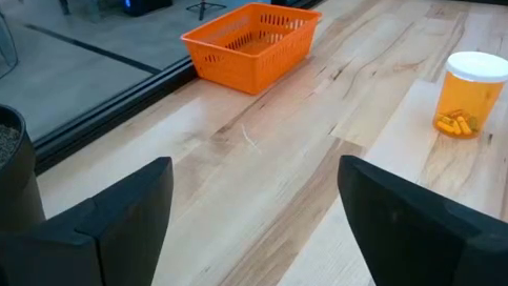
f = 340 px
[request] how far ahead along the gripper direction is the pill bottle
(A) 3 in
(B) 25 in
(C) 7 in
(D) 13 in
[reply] (C) 7 in
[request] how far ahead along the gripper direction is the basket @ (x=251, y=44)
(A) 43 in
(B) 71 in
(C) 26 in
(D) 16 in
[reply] (D) 16 in
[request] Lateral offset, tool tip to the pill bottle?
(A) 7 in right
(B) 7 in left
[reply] (A) 7 in right
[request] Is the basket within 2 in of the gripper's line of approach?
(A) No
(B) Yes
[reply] (B) Yes
